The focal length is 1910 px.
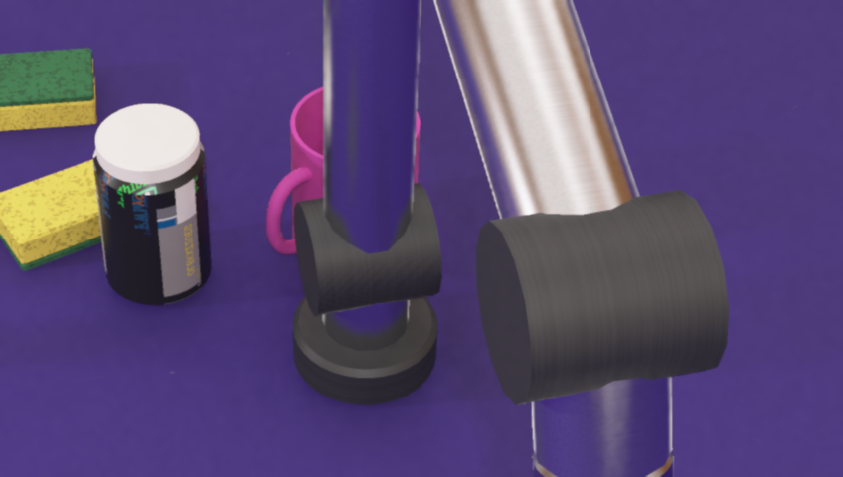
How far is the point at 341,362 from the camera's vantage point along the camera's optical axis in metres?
1.253

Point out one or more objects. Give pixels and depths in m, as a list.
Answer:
- sponge (51, 217): 1.353 m

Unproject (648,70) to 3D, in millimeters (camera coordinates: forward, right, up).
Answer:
(1547, 184, 137)

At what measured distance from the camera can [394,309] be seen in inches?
48.99

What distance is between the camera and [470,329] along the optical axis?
1.328m

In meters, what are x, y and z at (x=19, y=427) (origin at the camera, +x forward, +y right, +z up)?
(1.249, -0.263, -0.124)

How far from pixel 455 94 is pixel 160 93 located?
0.233m

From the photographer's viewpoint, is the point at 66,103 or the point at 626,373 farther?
the point at 66,103

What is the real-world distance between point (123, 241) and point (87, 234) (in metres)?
0.084

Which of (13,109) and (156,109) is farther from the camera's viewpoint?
(13,109)

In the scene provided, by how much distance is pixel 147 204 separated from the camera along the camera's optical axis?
1261mm

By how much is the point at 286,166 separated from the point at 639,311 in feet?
2.439

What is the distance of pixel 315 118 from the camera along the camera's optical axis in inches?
53.41

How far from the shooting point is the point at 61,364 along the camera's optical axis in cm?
129.1

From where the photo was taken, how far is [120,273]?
131.5 centimetres

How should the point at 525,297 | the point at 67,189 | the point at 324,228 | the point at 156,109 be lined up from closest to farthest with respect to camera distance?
1. the point at 525,297
2. the point at 324,228
3. the point at 156,109
4. the point at 67,189

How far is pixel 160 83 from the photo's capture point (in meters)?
1.513

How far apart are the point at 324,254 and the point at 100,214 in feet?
0.620
